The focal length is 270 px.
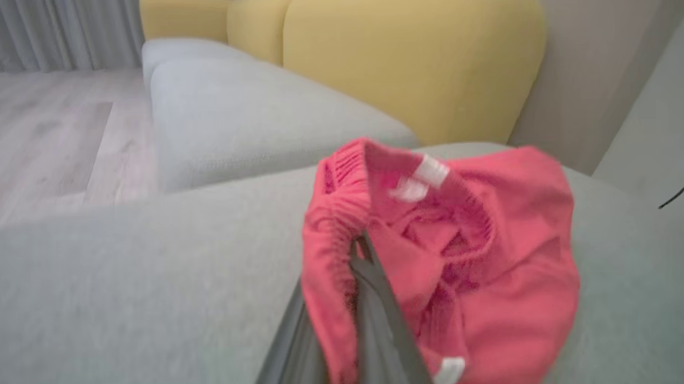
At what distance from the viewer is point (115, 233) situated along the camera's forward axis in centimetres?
21.6

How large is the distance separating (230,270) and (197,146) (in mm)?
350

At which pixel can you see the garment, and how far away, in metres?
(485,302), 0.154 metres

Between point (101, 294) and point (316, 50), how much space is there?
1.15 m

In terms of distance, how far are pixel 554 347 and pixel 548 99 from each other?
816mm

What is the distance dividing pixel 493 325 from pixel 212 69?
1058 millimetres

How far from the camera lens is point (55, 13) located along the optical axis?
220.3 centimetres

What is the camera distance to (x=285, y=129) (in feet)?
1.76

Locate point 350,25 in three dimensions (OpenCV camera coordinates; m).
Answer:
(0.028, -0.553, 0.914)

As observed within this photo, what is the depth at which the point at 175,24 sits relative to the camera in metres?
2.06

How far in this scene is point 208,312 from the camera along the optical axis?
0.519 ft

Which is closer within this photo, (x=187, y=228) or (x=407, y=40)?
(x=187, y=228)

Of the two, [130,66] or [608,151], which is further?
[130,66]

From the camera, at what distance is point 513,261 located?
169mm

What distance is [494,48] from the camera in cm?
59.3

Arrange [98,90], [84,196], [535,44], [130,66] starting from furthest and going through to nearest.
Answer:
[130,66] → [98,90] → [84,196] → [535,44]

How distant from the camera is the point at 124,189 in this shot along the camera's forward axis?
0.90 m

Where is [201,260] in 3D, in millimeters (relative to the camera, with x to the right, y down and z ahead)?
(-102, 50, 194)
